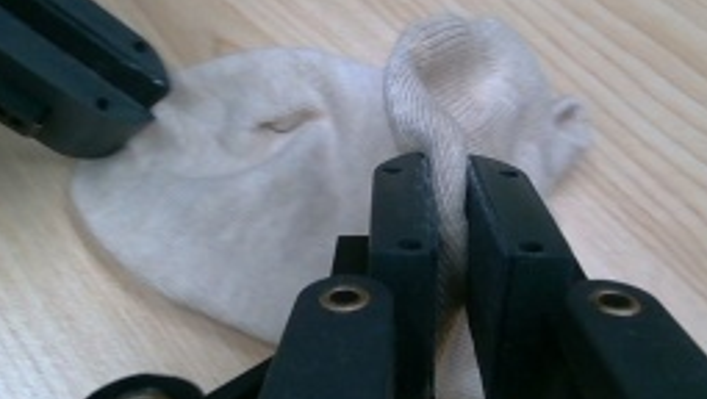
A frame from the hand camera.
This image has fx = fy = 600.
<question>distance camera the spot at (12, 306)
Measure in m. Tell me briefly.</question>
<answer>0.133 m, roughly.</answer>
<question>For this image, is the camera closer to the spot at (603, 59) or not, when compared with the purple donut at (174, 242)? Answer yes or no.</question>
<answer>I don't see the purple donut anywhere in the frame.</answer>
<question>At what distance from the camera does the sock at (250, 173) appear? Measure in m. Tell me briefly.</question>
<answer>It's 0.137 m away.</answer>
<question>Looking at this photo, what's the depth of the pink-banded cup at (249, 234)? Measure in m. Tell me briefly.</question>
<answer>The camera can't see the pink-banded cup from here.</answer>
